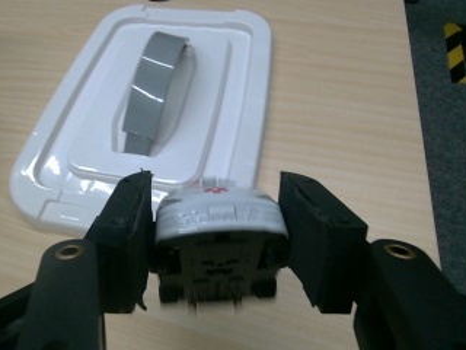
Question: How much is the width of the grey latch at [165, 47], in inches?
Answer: 1.0 in

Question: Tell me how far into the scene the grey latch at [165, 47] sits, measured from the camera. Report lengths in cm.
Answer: 23.0 cm

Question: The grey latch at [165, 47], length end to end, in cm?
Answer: 9.3 cm

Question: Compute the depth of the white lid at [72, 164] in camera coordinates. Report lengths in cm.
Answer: 22.8 cm

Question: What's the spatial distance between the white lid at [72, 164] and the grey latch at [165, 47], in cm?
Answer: 10.8 cm

